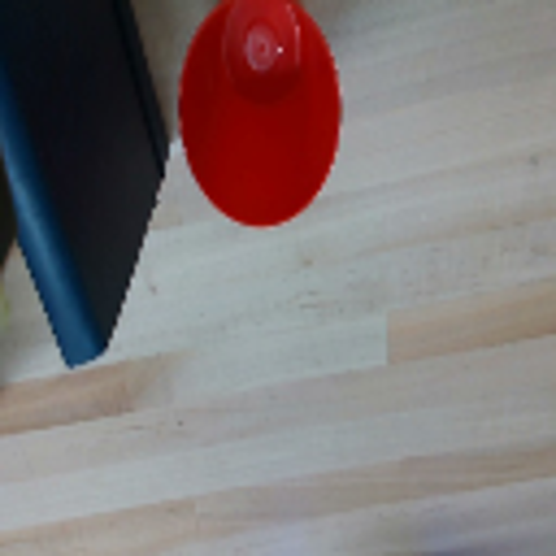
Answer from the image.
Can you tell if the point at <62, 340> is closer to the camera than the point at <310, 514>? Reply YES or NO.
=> YES
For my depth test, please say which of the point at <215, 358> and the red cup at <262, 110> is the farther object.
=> the point at <215, 358>
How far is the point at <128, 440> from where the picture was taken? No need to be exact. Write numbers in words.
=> forty-one centimetres
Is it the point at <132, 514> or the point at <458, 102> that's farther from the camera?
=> the point at <132, 514>
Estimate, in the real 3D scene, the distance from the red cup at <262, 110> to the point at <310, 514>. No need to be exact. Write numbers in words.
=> twenty-six centimetres
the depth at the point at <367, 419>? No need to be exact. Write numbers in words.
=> forty-one centimetres
